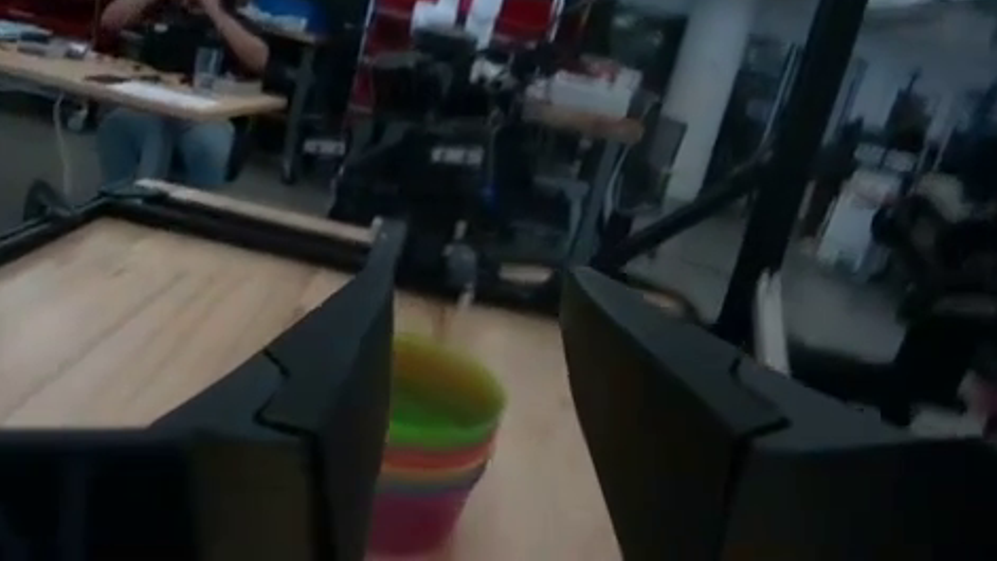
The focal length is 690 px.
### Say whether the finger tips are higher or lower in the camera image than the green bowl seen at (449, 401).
Higher

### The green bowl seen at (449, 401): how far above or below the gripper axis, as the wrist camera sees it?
Down by 21.6 centimeters

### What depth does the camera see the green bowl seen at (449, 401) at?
Approx. 42.6 centimeters

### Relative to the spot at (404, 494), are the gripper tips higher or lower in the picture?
Higher

